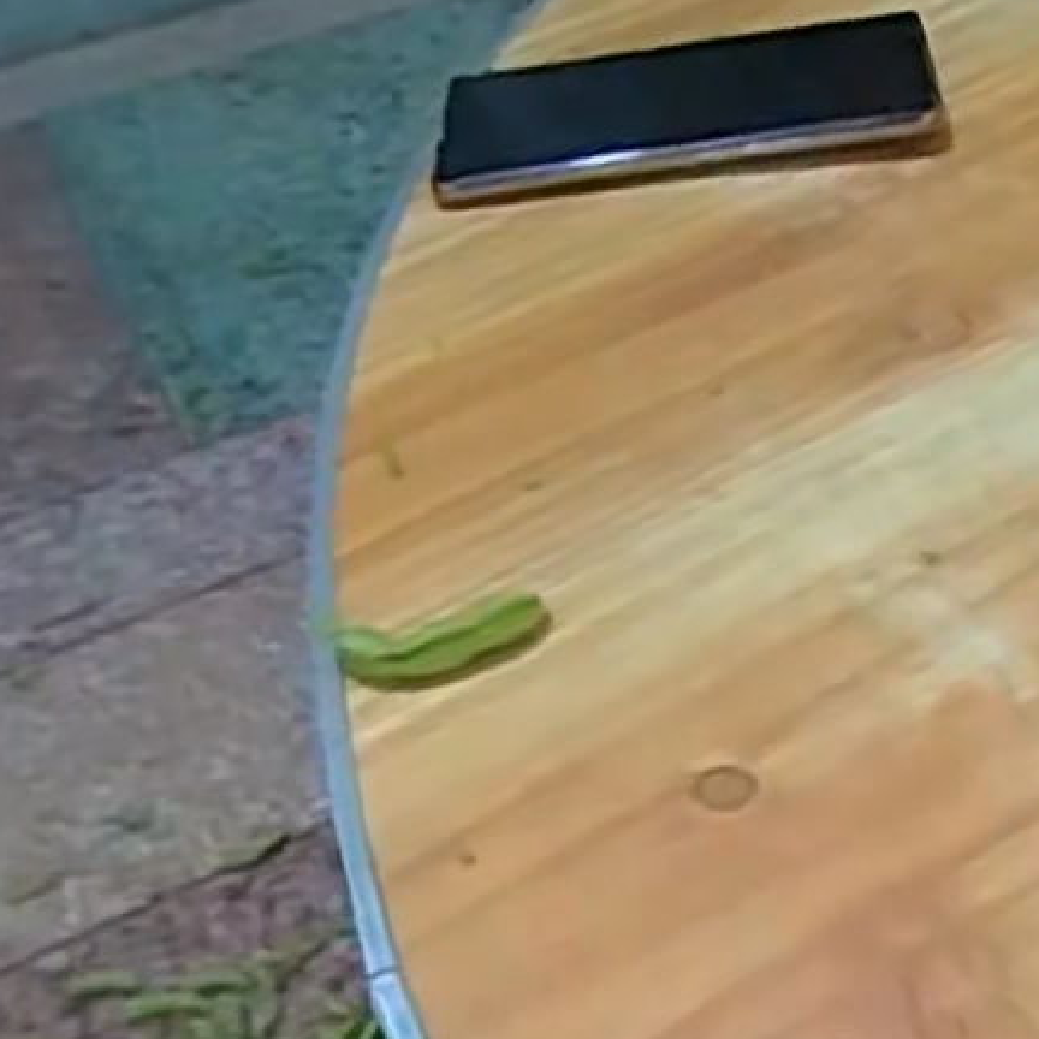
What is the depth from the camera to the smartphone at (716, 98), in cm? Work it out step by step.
Edge pixels: (437, 144), (937, 72)
Physical span across the view ≈ 17.2 cm
Apparent span = sqrt((937 - 437)^2 + (144 - 72)^2) = 505 px
Focal length ≈ 1810 px
Depth = focal length * physical span / apparent span = 1810 * 17.2 / 505 = 61.6 cm
